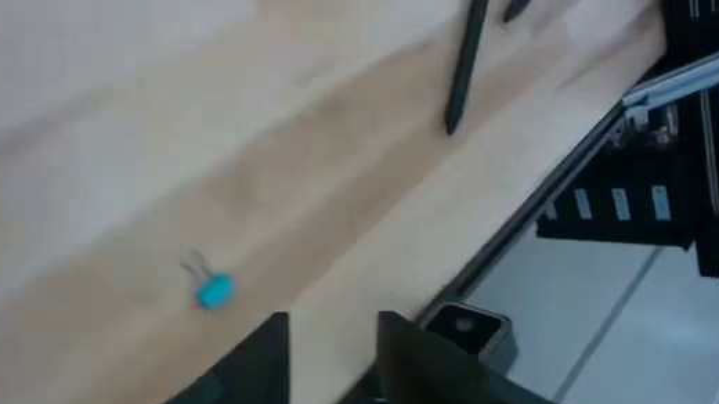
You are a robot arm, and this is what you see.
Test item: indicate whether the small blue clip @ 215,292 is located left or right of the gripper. left
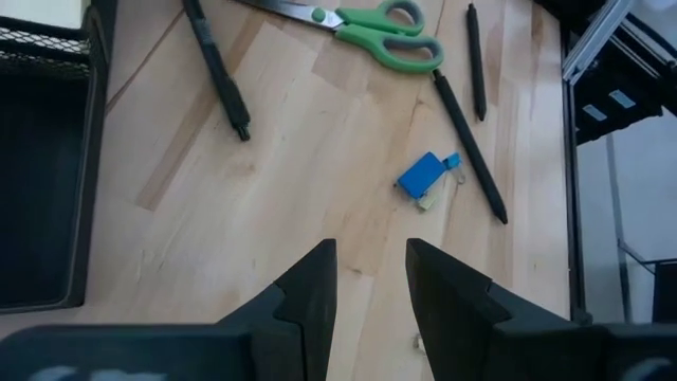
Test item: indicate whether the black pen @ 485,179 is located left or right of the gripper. right
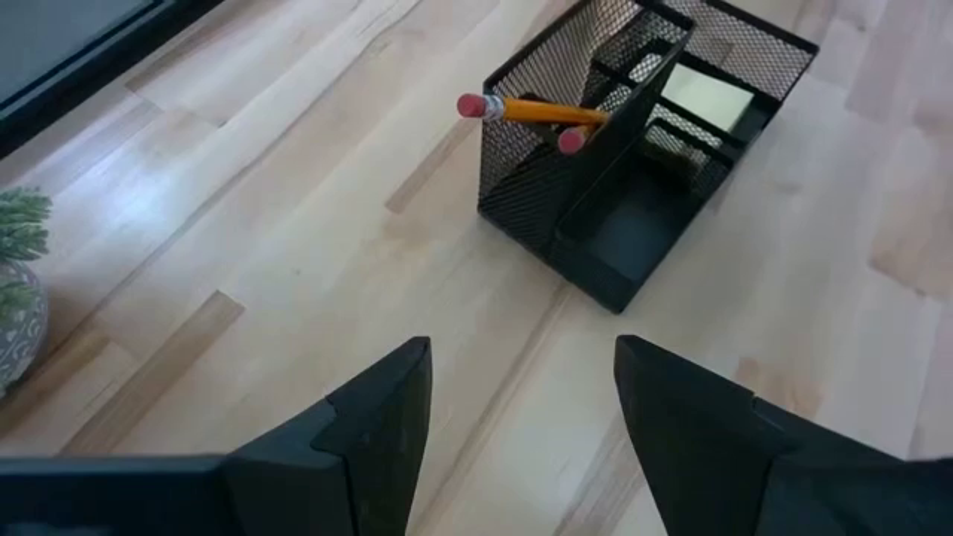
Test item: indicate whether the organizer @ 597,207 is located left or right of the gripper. right
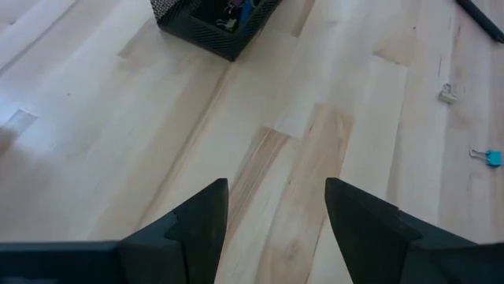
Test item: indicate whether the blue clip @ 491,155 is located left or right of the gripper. right
